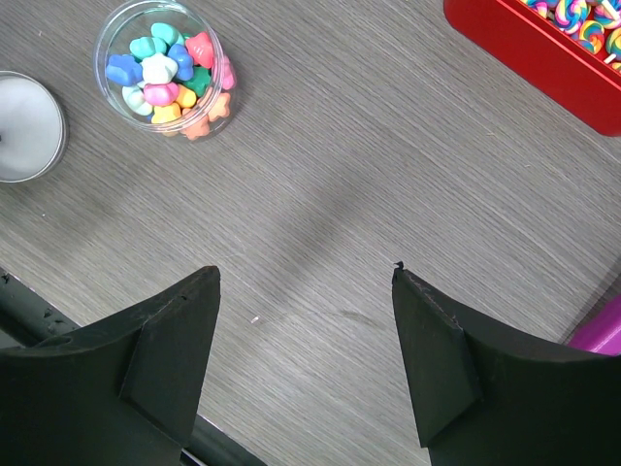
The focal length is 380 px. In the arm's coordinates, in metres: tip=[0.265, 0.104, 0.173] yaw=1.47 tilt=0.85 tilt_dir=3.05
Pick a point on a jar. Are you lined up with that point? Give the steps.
Jar: at (130, 21)
Where the gripper would land if it went straight down: (310, 250)
Offset right in the image ≈ -0.121 m
Offset up in the image ≈ 0.156 m
Image right, in the arm's axes = (cos(yaw), sin(yaw)) = (cos(1.47), sin(1.47)) = (0.101, 0.995)
Image up, in the arm's axes = (-sin(yaw), cos(yaw)) = (-0.995, 0.101)
Move = offset right × image right + offset up × image up = -0.121 × (0.101, 0.995) + 0.156 × (-0.995, 0.101) = (-0.167, -0.105) m
Target = tip + move = (0.265, 0.104) + (-0.167, -0.105) = (0.098, -0.001) m
Distance to move = √((-0.167)² + (-0.105)²) = 0.197 m
Lined up (within 0.02 m)? 0.197 ≥ 0.02, so no
